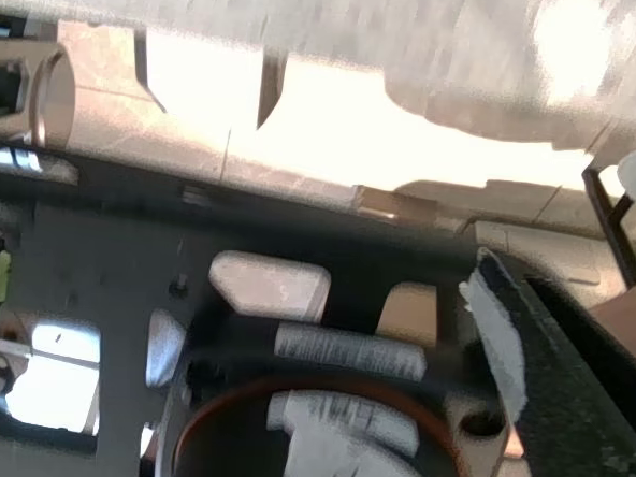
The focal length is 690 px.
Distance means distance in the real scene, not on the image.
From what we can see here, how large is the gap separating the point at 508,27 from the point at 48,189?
123 millimetres

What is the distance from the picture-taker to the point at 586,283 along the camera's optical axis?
3.816 ft

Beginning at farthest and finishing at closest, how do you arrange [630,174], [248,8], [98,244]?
[630,174], [98,244], [248,8]

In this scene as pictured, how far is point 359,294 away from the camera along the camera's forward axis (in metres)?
0.20

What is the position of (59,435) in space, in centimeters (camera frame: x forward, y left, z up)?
(23.6, 9.4, -7.2)

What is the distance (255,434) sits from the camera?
168 millimetres

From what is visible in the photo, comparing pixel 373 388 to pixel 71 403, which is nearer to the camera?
pixel 373 388

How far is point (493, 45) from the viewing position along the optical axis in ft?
0.54

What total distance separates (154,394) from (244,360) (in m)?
0.05

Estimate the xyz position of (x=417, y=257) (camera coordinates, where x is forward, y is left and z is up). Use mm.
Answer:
(196, -26, -5)

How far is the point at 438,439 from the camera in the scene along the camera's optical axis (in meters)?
0.19

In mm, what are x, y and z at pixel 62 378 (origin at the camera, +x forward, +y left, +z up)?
(222, 86, -48)

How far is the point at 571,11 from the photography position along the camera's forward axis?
158mm

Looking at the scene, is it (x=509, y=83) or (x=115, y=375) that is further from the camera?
(x=115, y=375)

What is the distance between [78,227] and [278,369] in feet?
0.23

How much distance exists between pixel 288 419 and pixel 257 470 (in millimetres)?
17

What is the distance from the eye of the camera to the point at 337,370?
0.610ft

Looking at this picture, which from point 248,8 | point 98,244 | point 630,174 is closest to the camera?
point 248,8

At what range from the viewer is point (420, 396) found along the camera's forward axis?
18.8cm

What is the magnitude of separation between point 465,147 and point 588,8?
3.133 feet

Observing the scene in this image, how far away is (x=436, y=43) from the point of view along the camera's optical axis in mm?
163

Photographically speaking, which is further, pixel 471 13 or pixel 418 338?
pixel 418 338
